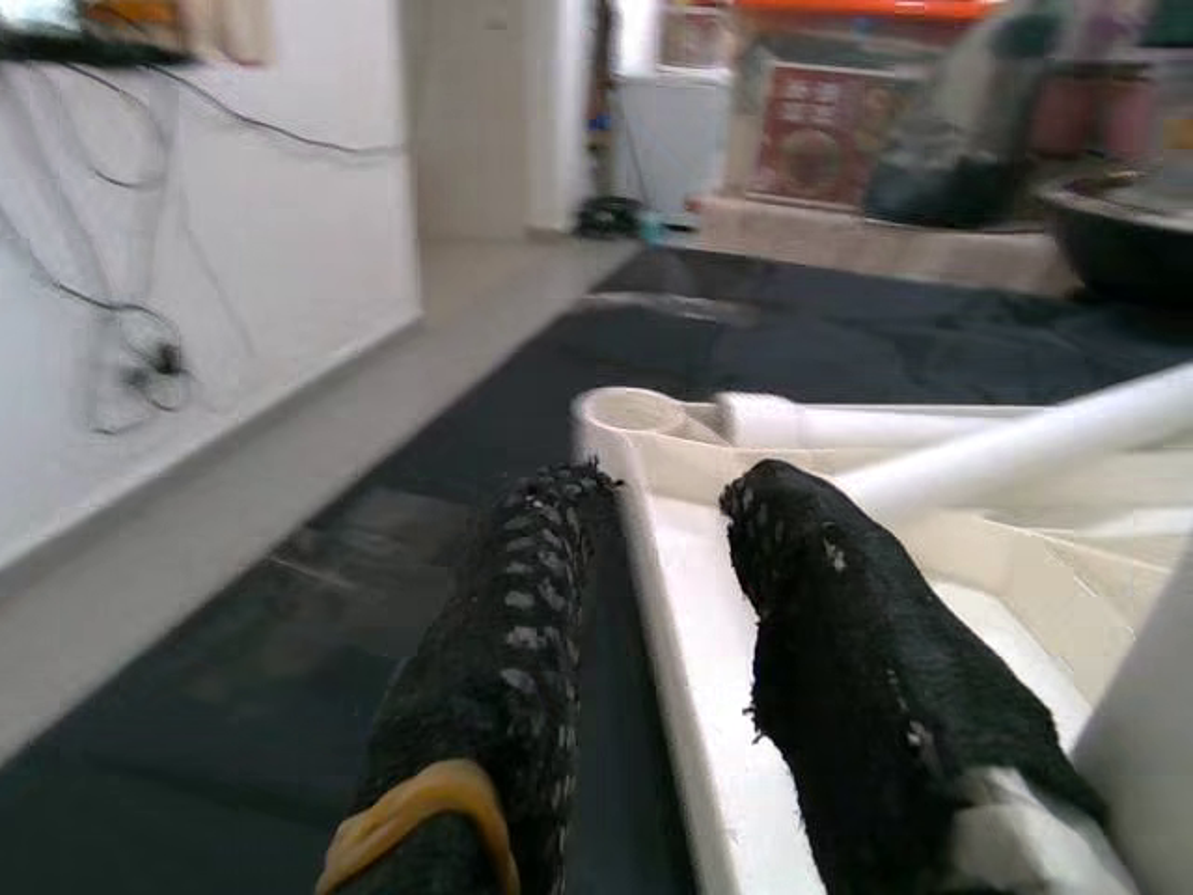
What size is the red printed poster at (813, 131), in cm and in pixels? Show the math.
Actual size ~ 16.4 cm
Edges: (763, 122), (882, 145)
Apparent size = sqrt((882 - 763)**2 + (145 - 122)**2) = 121 px
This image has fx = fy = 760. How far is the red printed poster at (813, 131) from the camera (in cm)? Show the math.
Depth = focal length * actual size / apparent size = 760 * 16.4 / 121 = 103.0 cm
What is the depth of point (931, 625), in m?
0.064
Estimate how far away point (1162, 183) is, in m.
0.793
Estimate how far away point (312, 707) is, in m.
0.259
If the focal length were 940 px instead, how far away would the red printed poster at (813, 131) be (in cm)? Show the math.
Depth = focal length * actual size / apparent size = 940 * 16.4 / 121 = 127.4 cm
